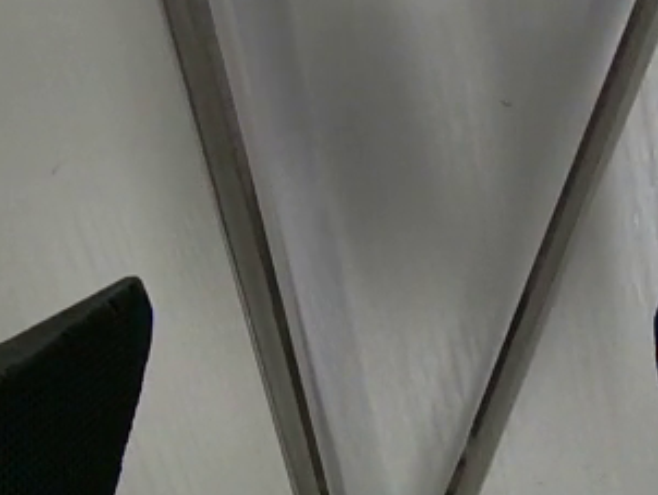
1. Could you tell me how far apart the spot at pixel (567, 269) and the spot at pixel (22, 432) really are?
4.7 in
2. Could you tell me how far apart the spot at pixel (123, 125) and the spot at pixel (40, 142) really are?
0.8 in
3. Could you tell me how far apart the spot at pixel (425, 304) and the spot at pixel (114, 373) really are?
3.1 in
4. Need to know the nearer one: the spot at pixel (40, 142) or the spot at pixel (22, 432).
the spot at pixel (22, 432)
5. In terms of distance from the camera, does the spot at pixel (114, 373) exceed the spot at pixel (567, 269)? True or false?
false
6. From the viewpoint of this shot, is the spot at pixel (256, 491) under 6 in away? True or false?
false
